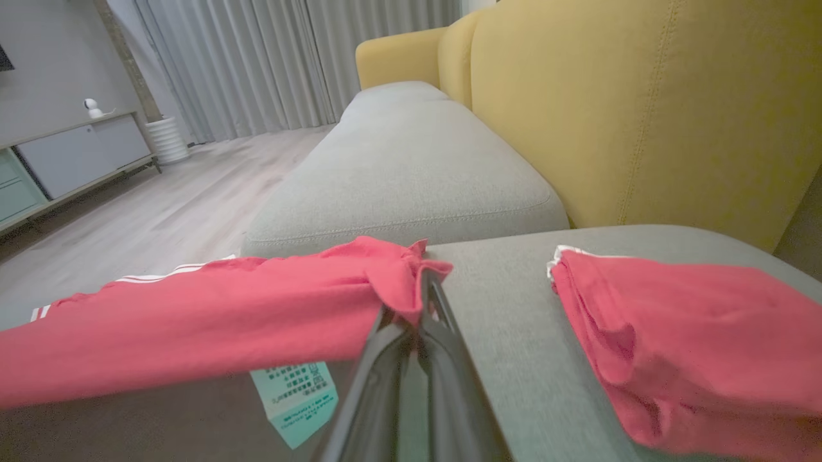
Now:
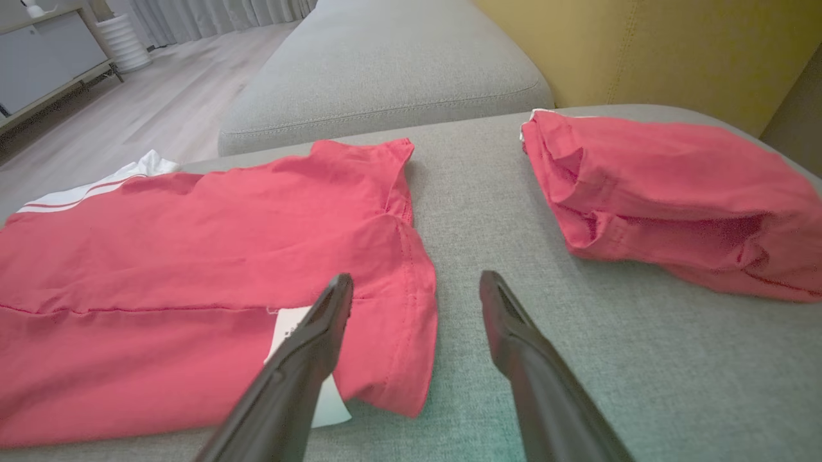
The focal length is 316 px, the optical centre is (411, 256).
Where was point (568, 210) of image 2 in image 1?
[622, 392]
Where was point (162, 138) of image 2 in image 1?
[189, 226]
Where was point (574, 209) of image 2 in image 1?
[629, 391]
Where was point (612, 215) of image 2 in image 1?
[675, 405]
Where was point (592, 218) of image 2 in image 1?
[652, 405]
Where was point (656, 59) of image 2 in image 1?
[666, 180]
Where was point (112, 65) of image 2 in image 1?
[153, 158]
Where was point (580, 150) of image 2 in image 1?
[630, 328]
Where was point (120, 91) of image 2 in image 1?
[157, 181]
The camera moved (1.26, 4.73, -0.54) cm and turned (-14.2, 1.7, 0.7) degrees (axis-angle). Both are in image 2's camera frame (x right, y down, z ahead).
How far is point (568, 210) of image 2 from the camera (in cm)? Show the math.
Match in image 1: (622, 392)
Lens distortion: small
Corrected for the turn = (622, 392) rotated by (14.2, -1.7, -0.7) degrees = (596, 303)
Disparity in y = 303 - 210 = 93 px
Pixels from centre = 303 - 256 = 47 px
Depth = (focal length × move down - pixels from centre × move ahead) / disparity = (316 × 4.73 - 47 × (-0.54)) / 93 = (1494.68 - (-25.38)) / 93 = 1520.06 / 93 = 16.3 cm
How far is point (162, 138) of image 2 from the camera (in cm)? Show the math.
Match in image 1: (189, 226)
Lens distortion: small
Corrected for the turn = (189, 226) rotated by (14.2, -1.7, -0.7) degrees = (161, 145)
Disparity in y = 145 - 138 = 7 px, too small to triangulate
Depth ≈ 136.1 cm
